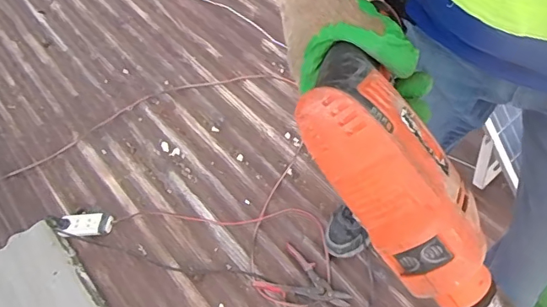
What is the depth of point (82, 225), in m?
1.34
